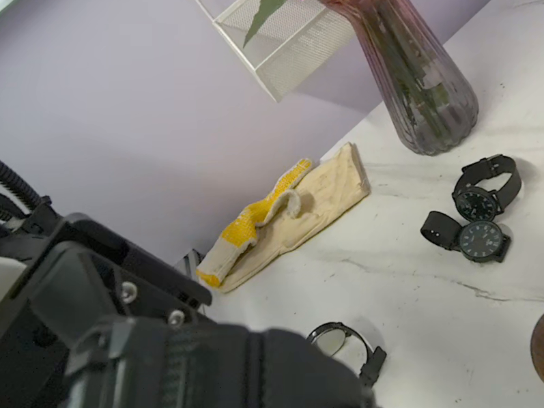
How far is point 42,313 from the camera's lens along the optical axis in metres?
0.150

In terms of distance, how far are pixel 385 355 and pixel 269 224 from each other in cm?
30.0

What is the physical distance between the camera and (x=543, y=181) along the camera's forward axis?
1.303 ft

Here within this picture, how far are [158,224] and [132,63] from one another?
0.705 ft

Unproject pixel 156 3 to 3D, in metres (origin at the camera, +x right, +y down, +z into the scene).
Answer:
(-0.137, -0.236, 0.621)

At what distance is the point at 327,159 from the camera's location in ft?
2.305

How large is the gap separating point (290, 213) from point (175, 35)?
0.864 ft

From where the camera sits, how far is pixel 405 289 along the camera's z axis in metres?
0.434

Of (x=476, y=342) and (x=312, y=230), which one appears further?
(x=312, y=230)

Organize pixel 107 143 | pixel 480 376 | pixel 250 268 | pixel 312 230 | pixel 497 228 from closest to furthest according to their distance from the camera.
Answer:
pixel 480 376
pixel 497 228
pixel 312 230
pixel 250 268
pixel 107 143

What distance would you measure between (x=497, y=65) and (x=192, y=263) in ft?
1.706

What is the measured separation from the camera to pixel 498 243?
379mm

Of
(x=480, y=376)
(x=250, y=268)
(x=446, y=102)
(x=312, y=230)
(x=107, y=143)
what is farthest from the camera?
(x=107, y=143)

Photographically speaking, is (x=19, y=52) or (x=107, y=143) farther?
(x=107, y=143)

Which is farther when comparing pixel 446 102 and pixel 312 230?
pixel 312 230

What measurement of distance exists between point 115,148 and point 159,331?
62.3 centimetres

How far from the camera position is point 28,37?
0.609m

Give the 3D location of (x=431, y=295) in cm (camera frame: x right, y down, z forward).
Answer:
(15.0, 8.0, 40.7)

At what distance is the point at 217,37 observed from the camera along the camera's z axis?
649 millimetres

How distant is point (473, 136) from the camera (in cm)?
50.3

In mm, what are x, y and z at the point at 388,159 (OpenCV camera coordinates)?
(158, -56, 589)

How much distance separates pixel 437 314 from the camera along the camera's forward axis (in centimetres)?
38.9

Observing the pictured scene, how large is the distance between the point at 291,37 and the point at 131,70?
0.772ft
